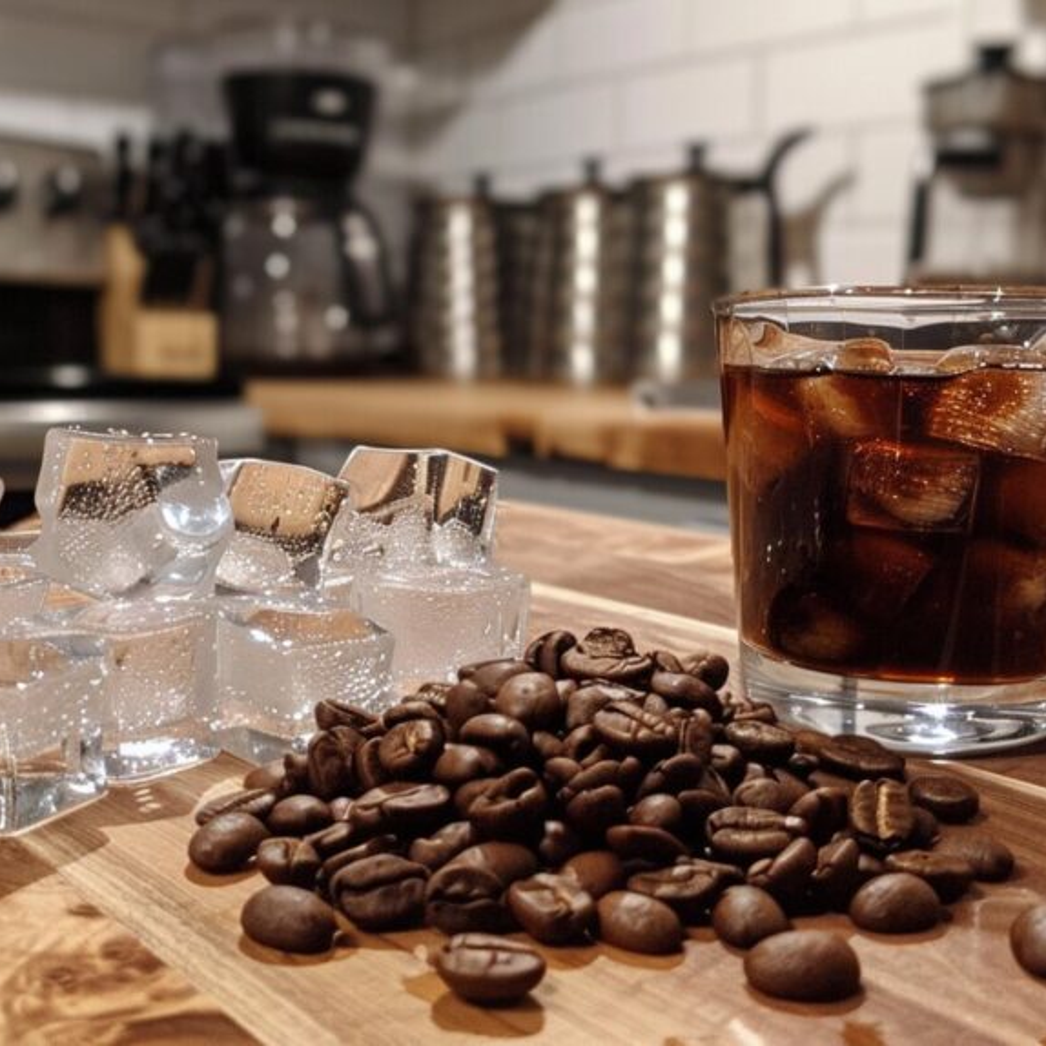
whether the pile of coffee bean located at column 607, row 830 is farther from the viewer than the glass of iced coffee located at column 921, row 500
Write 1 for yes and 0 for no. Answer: 0
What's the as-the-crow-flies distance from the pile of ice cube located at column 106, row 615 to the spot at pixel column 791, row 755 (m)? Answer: 0.126 meters
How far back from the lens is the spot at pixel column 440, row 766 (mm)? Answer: 344 millimeters
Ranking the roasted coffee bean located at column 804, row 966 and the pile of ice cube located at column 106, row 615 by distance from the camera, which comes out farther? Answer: The pile of ice cube
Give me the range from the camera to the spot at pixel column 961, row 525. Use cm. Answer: 39.2 centimeters
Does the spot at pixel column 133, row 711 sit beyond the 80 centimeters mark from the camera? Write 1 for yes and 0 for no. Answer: 0
